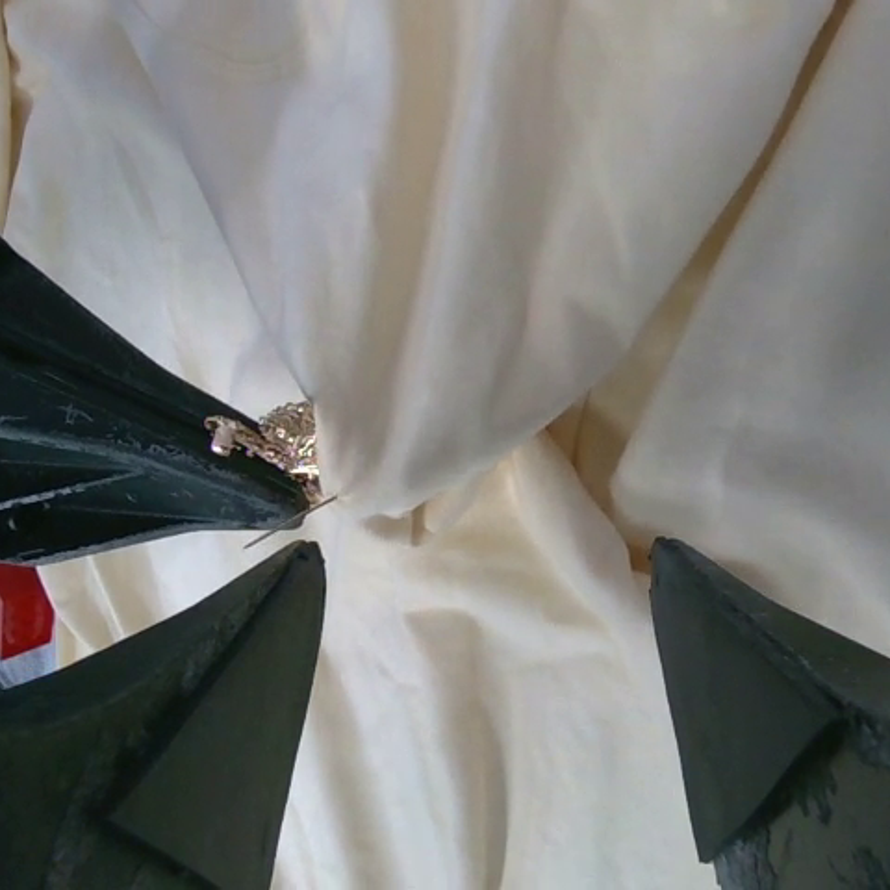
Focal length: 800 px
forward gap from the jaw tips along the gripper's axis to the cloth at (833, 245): 4.4 cm
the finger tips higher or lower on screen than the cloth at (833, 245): lower
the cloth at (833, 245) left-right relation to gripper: right
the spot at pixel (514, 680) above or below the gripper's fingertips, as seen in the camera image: below
